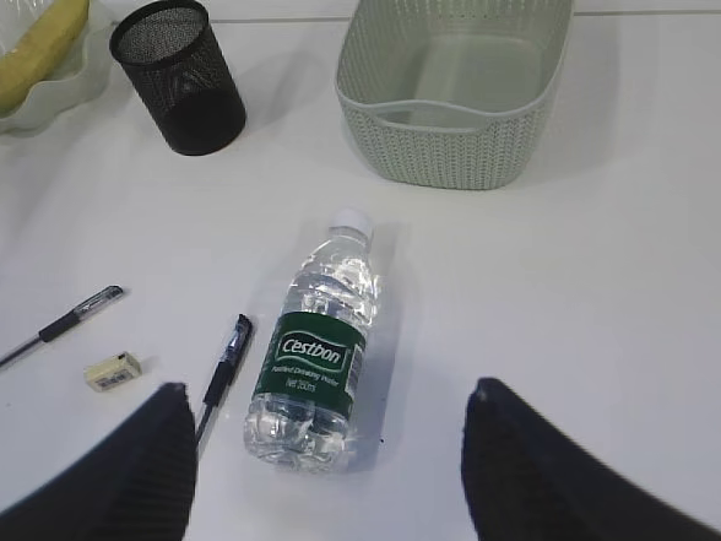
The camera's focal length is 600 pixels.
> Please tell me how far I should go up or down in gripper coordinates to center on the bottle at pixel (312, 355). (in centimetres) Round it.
down by 12
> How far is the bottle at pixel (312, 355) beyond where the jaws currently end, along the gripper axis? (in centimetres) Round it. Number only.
20
